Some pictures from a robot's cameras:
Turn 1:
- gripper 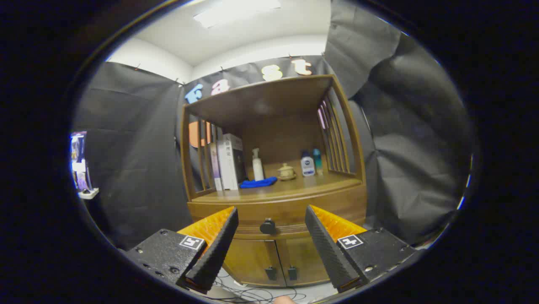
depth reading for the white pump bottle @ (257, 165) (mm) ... 654
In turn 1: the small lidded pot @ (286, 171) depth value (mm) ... 604
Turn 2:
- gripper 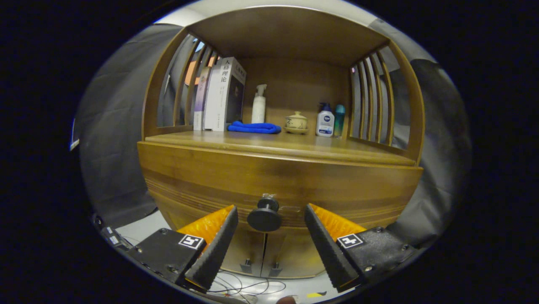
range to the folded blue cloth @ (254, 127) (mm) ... 358
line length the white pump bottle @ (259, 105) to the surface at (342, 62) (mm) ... 401
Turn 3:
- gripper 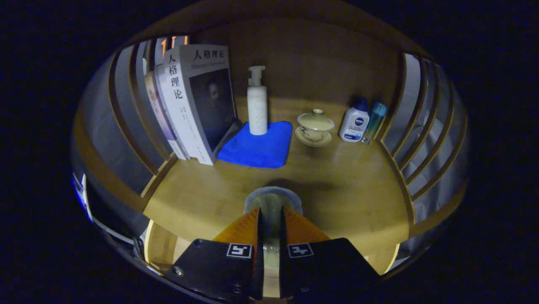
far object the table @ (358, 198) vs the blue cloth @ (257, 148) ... blue cloth
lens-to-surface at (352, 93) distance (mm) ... 249
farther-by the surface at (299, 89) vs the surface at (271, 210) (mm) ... 137
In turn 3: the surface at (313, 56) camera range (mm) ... 201
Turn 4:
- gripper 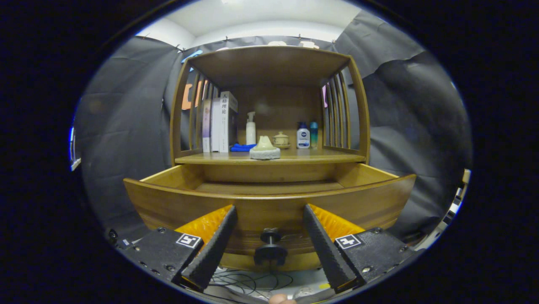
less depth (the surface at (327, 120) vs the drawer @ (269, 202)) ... drawer @ (269, 202)
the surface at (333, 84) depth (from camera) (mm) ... 464
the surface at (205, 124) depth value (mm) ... 465
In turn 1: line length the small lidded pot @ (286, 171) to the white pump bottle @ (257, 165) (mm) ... 147
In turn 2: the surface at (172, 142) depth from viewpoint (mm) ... 172
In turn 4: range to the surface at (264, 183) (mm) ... 449
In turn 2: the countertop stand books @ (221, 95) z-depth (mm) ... 322
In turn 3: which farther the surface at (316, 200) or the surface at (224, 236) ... surface at (316, 200)
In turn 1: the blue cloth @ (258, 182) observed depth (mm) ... 546
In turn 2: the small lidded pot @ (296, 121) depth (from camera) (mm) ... 409
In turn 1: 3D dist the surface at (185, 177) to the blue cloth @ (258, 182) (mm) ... 292
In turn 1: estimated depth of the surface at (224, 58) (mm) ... 1530
